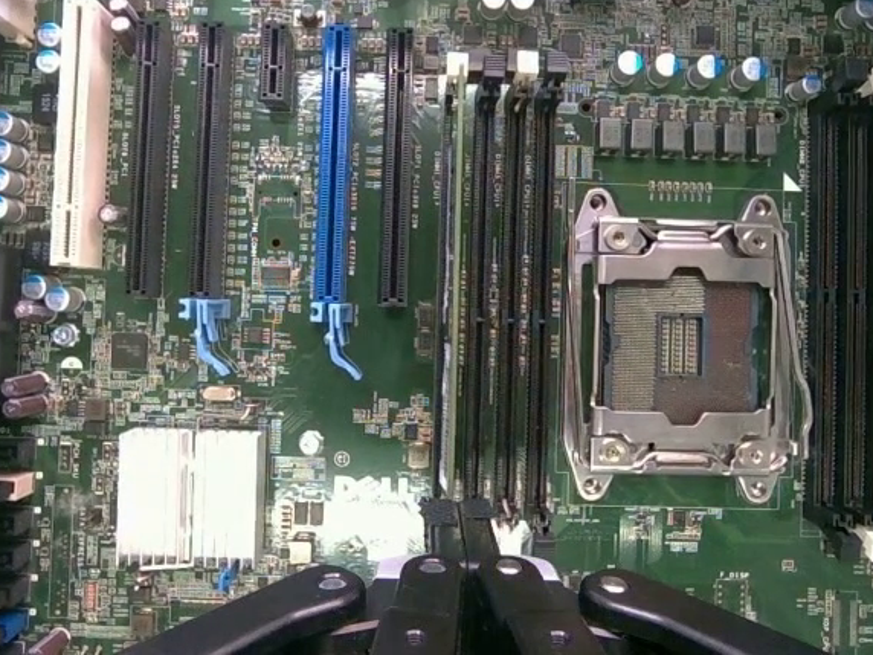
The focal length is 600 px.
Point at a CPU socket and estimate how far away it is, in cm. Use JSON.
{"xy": [684, 376], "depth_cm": 19.8}
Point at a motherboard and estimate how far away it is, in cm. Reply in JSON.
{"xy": [393, 219], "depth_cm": 19.9}
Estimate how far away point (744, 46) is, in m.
0.20
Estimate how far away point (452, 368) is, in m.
0.20
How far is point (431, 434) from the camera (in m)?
0.20
